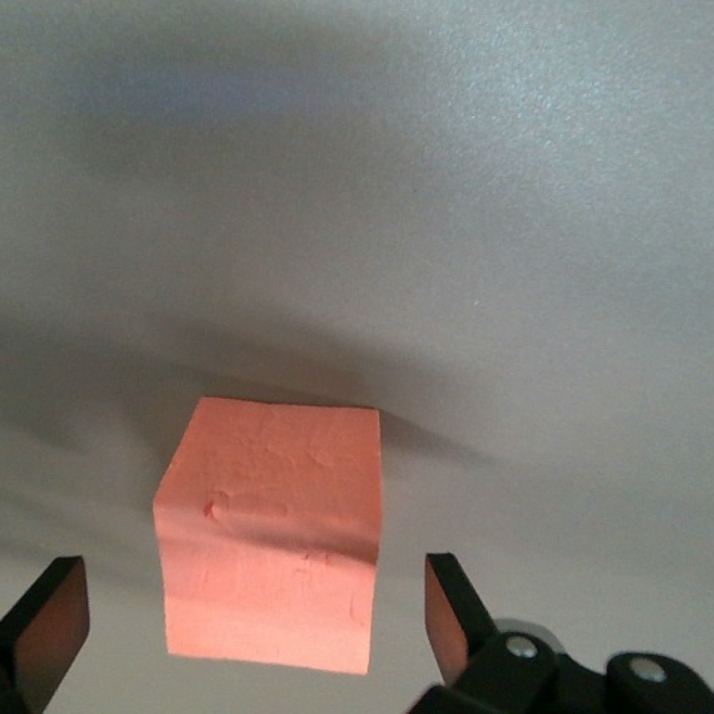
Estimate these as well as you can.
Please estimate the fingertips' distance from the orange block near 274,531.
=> 25 mm from the fingertips.
